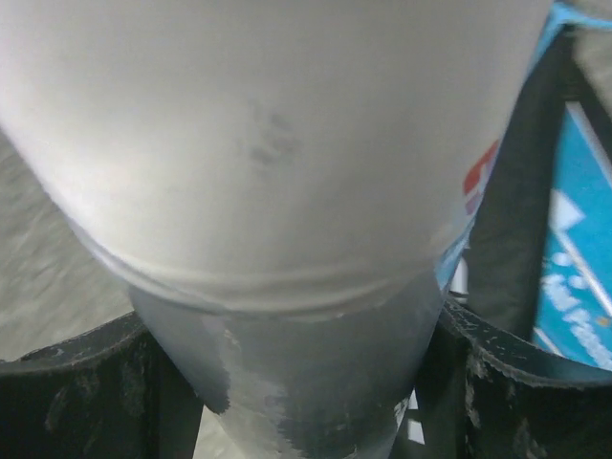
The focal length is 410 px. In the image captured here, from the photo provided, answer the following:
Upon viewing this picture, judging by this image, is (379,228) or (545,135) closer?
(379,228)

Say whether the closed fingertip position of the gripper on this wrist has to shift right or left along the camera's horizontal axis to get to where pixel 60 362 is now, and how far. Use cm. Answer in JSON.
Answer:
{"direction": "left", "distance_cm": 4.4}

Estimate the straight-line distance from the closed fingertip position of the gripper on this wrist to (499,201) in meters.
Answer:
0.282

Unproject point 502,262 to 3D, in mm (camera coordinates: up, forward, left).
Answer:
(-30, 361, -177)

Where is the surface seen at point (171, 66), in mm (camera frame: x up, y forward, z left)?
(18, 46, 15)

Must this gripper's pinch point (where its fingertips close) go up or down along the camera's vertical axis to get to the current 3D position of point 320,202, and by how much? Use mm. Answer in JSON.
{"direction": "up", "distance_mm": 22}

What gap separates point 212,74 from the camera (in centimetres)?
4.6

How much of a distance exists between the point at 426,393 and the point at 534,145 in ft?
1.118

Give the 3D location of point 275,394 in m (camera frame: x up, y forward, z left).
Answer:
(-0.033, 0.084, 0.006)

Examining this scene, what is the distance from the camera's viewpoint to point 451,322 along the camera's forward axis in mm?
95

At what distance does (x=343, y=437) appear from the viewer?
0.330 ft

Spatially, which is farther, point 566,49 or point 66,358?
point 566,49

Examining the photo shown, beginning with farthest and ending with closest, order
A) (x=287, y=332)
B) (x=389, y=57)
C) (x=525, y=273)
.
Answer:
(x=525, y=273)
(x=287, y=332)
(x=389, y=57)

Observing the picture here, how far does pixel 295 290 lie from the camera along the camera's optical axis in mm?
63

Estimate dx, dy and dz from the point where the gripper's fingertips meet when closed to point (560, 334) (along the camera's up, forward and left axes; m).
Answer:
(-0.074, 0.200, -0.223)

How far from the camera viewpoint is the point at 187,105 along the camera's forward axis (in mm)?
48

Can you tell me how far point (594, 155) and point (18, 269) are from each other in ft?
1.965

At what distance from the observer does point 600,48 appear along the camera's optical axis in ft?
1.322

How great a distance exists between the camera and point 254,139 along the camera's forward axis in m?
0.050

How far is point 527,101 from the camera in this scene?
378 millimetres

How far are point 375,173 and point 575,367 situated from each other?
0.049 metres

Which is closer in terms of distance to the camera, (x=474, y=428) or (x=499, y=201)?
(x=474, y=428)

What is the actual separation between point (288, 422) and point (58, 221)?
1.497 ft

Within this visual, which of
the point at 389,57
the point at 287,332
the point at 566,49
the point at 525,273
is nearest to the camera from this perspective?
the point at 389,57

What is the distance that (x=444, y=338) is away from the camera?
9.2 cm

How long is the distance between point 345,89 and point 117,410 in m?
0.067

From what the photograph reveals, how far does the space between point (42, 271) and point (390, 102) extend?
500 mm
